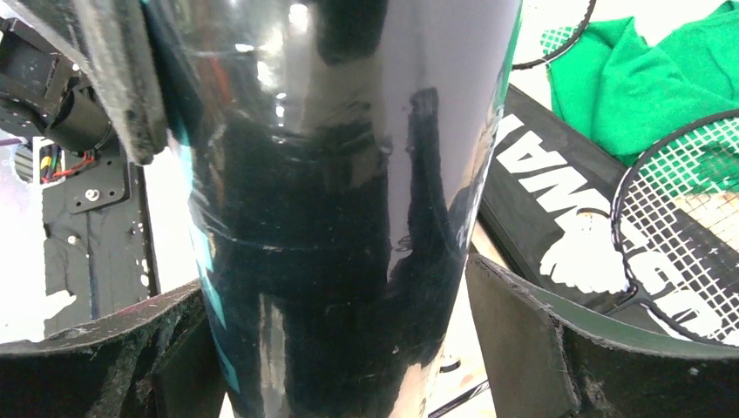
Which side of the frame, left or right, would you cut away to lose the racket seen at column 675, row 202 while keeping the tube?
Right.
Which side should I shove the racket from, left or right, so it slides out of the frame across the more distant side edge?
Right.
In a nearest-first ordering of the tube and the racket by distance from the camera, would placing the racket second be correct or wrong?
Correct.
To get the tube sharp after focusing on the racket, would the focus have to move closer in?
Yes.
